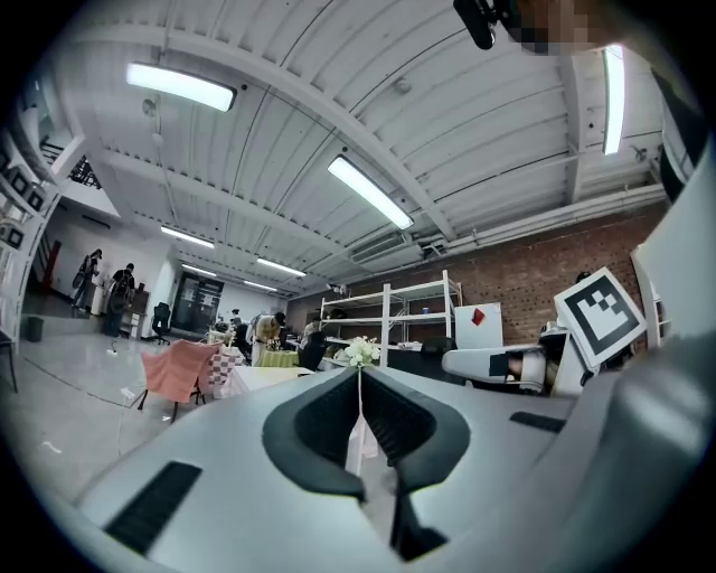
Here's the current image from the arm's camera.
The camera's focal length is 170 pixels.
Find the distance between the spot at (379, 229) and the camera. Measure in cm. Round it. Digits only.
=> 271
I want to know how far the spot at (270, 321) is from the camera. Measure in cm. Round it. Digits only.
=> 295
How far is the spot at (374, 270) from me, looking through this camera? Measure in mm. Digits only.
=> 3719
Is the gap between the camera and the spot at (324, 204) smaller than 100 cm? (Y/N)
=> N
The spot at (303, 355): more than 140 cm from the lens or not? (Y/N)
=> Y
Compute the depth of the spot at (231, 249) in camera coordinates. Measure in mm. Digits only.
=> 3661
